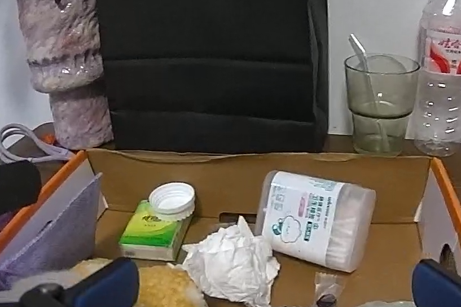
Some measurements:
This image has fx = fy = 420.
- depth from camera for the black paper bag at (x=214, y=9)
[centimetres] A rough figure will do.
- Depth: 40 centimeters.
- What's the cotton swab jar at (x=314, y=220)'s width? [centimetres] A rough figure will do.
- The cotton swab jar at (x=314, y=220): about 9 centimeters.
